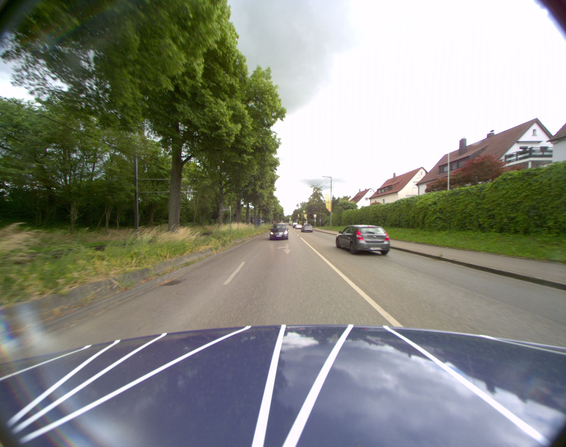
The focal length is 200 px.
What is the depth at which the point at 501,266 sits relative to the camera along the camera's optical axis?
6928 millimetres

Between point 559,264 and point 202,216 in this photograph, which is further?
point 202,216

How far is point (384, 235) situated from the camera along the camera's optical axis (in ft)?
27.5

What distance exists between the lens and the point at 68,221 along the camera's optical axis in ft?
69.4

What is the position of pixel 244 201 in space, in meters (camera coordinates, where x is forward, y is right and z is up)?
(26.15, -5.23, 3.14)

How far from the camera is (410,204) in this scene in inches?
709

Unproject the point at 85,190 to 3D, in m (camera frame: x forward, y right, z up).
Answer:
(18.19, -18.20, 3.23)

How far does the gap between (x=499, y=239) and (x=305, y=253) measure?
9785 mm

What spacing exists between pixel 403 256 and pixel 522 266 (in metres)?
3.89

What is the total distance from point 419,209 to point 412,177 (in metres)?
27.5

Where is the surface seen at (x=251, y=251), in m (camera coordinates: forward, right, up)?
(12.32, -2.04, -1.58)

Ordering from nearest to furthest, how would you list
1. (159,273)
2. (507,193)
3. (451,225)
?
(159,273)
(507,193)
(451,225)

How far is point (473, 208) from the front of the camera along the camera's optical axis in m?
11.7

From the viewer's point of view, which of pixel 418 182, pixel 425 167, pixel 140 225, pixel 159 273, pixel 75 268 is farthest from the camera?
pixel 425 167

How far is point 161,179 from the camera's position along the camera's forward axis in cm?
3100

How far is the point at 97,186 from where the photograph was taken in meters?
19.1

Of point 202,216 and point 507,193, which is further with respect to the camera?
point 202,216

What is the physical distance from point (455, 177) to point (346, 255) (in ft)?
48.9

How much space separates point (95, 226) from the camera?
2279cm

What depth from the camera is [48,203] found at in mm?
21218

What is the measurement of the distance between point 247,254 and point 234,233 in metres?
5.44

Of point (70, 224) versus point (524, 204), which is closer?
point (524, 204)

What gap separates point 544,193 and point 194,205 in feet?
144
